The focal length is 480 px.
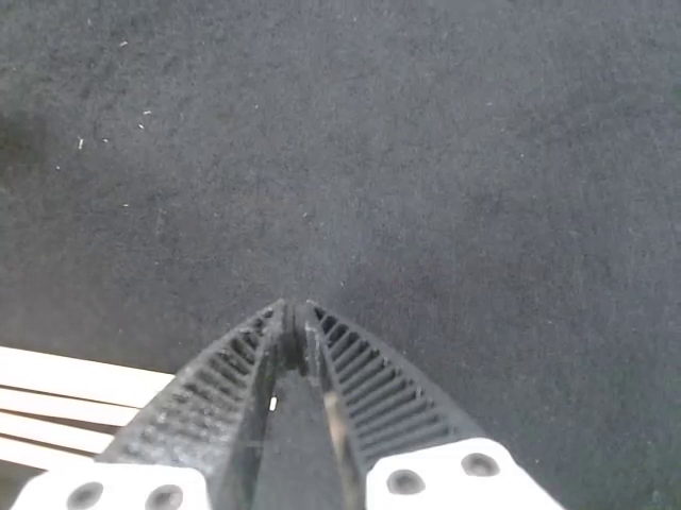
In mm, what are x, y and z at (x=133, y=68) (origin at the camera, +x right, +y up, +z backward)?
(-75, 67, -180)

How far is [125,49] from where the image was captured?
0.18 m

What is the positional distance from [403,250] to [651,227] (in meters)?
0.09

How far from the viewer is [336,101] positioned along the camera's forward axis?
17.7 cm

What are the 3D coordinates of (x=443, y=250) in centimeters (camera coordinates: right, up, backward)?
(3.7, -0.1, -16.6)

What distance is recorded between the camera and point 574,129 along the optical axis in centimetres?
17.4

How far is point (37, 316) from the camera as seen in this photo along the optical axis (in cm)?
16.2

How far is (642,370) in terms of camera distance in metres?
0.16

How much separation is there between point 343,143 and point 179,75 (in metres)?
0.07

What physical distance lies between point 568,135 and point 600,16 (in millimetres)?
51

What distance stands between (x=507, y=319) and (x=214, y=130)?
0.399ft

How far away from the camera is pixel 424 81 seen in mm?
178

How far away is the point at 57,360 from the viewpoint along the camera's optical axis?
16.0cm

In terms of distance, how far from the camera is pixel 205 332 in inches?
6.34

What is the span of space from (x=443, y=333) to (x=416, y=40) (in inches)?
4.25

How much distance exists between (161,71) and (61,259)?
7.7 centimetres

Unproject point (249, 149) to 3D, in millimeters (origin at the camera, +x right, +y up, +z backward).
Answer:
(-30, 35, -174)

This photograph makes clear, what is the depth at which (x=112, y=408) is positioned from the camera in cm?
15.6
